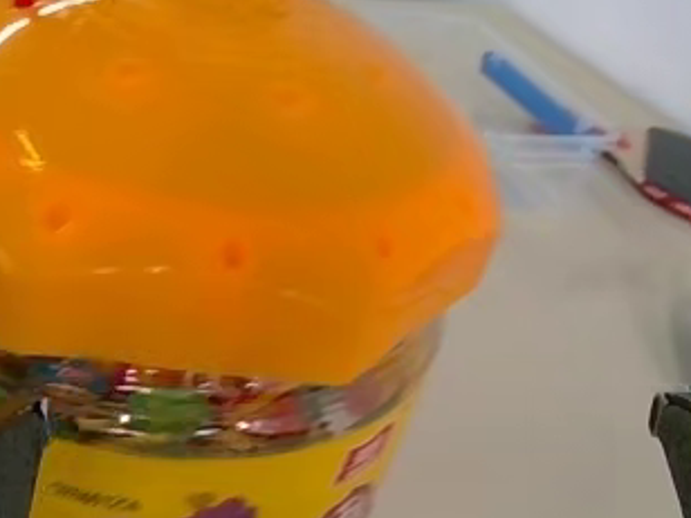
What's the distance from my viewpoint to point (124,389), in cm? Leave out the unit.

15.5

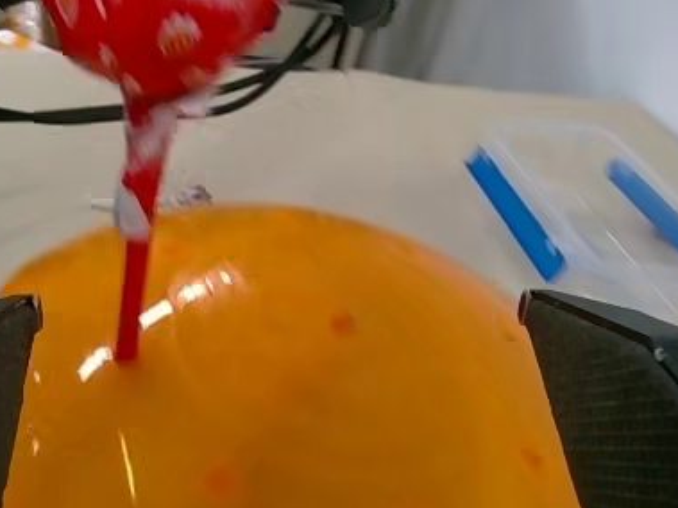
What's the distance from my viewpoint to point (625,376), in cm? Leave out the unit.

8.3

